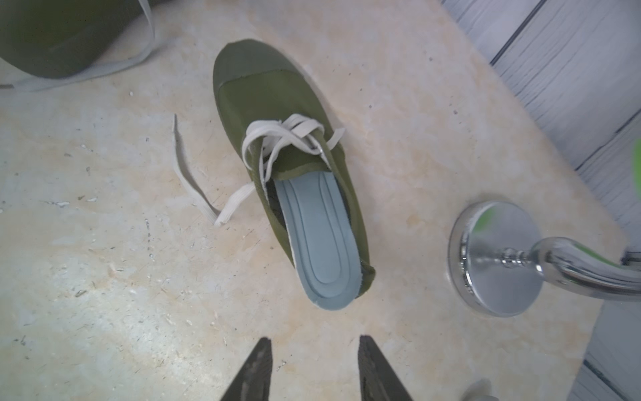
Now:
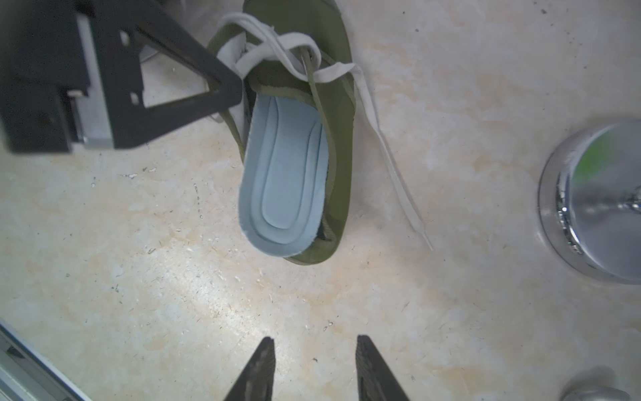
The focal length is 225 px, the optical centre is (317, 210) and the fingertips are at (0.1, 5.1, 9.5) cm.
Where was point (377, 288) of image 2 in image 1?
[327, 326]
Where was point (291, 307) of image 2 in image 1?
[246, 349]
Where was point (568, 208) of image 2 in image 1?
[466, 258]
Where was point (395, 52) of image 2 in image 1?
[352, 121]
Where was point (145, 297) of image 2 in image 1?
[66, 349]
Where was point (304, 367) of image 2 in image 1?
out of view
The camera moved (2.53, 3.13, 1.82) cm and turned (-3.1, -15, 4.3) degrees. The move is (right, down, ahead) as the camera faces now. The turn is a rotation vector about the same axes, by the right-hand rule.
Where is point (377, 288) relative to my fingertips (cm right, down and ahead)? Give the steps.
Match in image 1: (327, 326)
Lens distortion: small, but non-square pixels can throw off triangulation
Depth by eye ≈ 22.8 cm
Right of the camera ≈ 6.1 cm
Down from the camera ≈ 7.3 cm
Offset = (right, down, depth) - fingertips = (6.1, 7.3, 22.8) - (0.1, 5.1, 9.5) = (6.0, 2.2, 13.3) cm
Between the fingers? no
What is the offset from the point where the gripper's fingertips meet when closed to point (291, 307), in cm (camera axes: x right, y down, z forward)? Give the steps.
Match in image 1: (246, 349)
Lens distortion: small, but non-square pixels can throw off triangulation
Depth by eye ≈ 22.9 cm
Right of the camera ≈ -2.6 cm
Down from the camera ≈ 9.2 cm
Offset = (right, down, depth) - fingertips = (-2.6, 9.2, 22.9) - (0.1, 5.1, 9.5) = (-2.7, 4.1, 13.4) cm
Between the fingers? no
